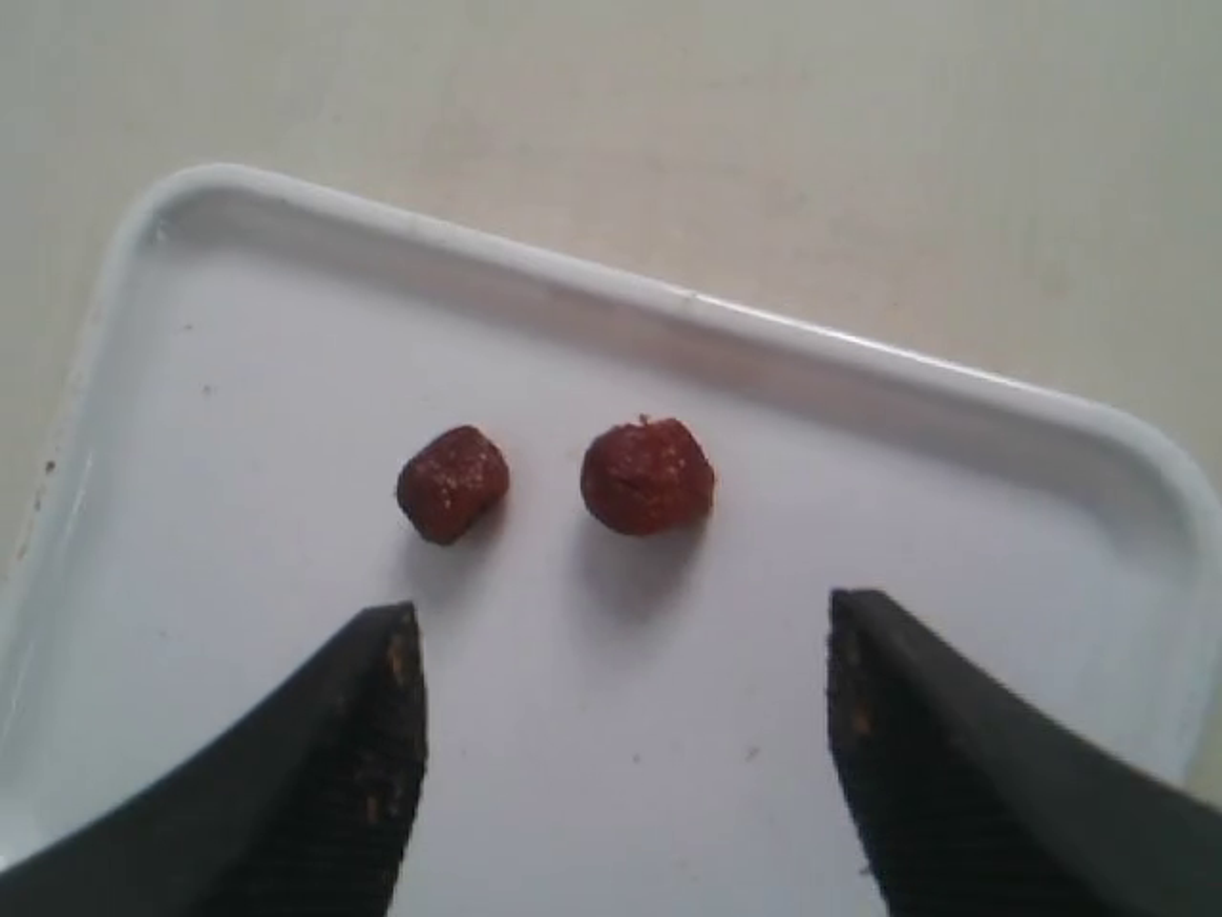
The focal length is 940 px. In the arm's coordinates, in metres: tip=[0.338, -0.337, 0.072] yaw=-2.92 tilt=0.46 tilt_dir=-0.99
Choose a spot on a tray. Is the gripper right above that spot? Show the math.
Tray: pixel (287, 333)
Spot straight below the gripper: (683, 588)
Offset right in the picture ~ -0.099 m
Offset up in the picture ~ 0.059 m
Picture right, in the arm's axes = (cos(yaw), sin(yaw)) = (cos(-2.92), sin(-2.92)) = (-0.976, -0.220)
Picture up, in the arm's axes = (-sin(yaw), cos(yaw)) = (0.220, -0.976)
Move = offset right * picture right + offset up * picture up = -0.099 * (-0.976, -0.220) + 0.059 * (0.220, -0.976) = (0.110, -0.036) m
New position = tip + move = (0.338, -0.337) + (0.110, -0.036) = (0.448, -0.373) m
Length of the move = sqrt(0.110**2 + (-0.036)**2) = 0.116 m
Lined up (within 0.02 m)? 0.116 >= 0.02, so no
